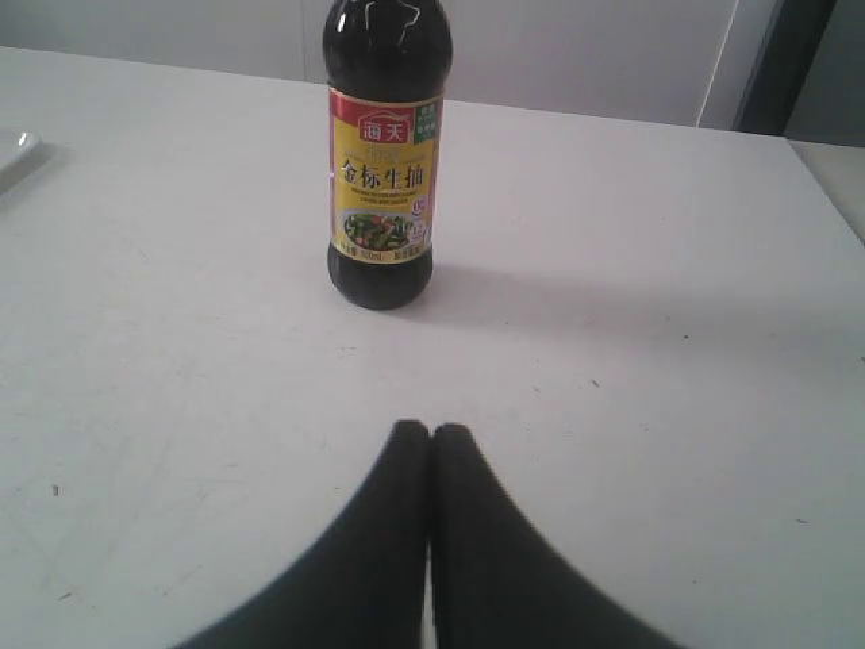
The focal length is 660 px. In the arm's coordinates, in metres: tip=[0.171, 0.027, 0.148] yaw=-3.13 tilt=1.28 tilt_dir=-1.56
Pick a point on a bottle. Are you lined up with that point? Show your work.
Bottle: pixel (383, 164)
Where the gripper would land if it went straight down: below the picture
Offset right in the picture ~ -0.022 m
Offset up in the picture ~ 0.235 m
Picture right, in the arm's axes = (cos(yaw), sin(yaw)) = (cos(-3.13), sin(-3.13)) = (-1.000, -0.012)
Picture up, in the arm's axes = (-sin(yaw), cos(yaw)) = (0.012, -1.000)
Move = offset right * picture right + offset up * picture up = -0.022 * (-1.000, -0.012) + 0.235 * (0.012, -1.000) = (0.025, -0.235) m
Goal = tip + move = (0.171, 0.027) + (0.025, -0.235) = (0.196, -0.208) m
Distance to move = sqrt(0.025**2 + (-0.235)**2) = 0.236 m
Lined up (within 0.02 m)? 0.236 >= 0.02, so no
